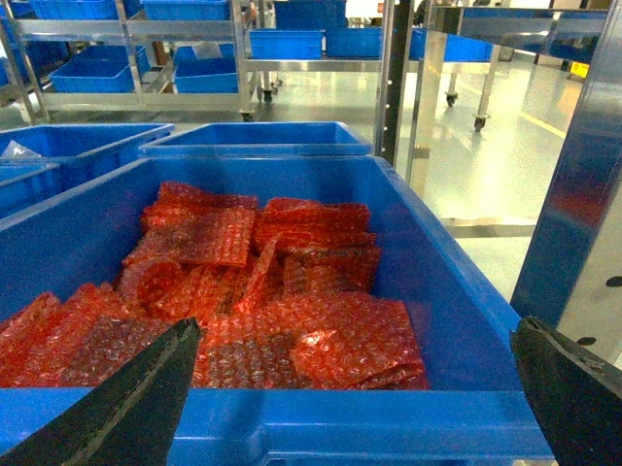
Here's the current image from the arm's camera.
### Give me the range from the camera to the point at (279, 340). Give it in metres.
0.279 m

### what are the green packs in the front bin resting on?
The packs in the front bin are red, not green, and they're piled on each other in the bin.

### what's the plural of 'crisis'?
The plural of 'crisis' is 'crises'.

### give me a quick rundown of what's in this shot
A blue bin full of red mesh-like packs sits in front of the dark gripper fingers, with more blue bins, metal racking and a shiny pale floor behind it.

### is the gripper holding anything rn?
No, the fingers are apart with nothing between them in their grip.

